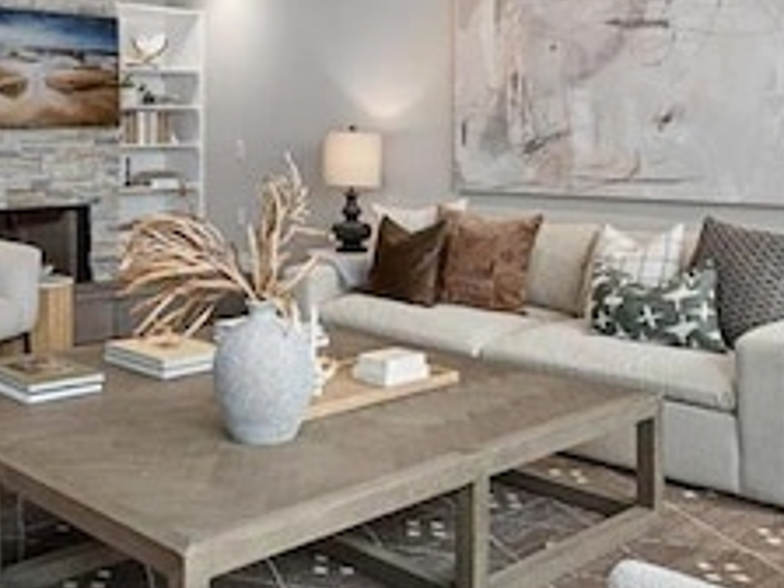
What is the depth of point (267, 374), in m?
2.430
